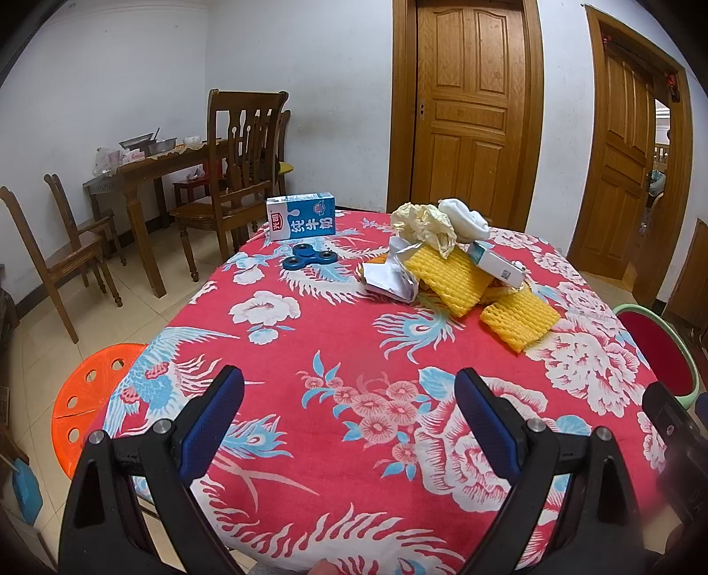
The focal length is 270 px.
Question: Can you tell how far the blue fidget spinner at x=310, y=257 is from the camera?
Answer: Close to 34.9 cm.

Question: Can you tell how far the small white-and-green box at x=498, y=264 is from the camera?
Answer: Close to 22.6 cm.

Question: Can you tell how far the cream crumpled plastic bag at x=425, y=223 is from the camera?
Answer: Close to 26.3 cm.

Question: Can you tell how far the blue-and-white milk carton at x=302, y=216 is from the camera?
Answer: Close to 41.2 cm.

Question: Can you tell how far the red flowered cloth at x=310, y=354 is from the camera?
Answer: Close to 22.1 cm.

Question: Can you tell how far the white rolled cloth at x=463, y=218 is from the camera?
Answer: Close to 25.4 cm.

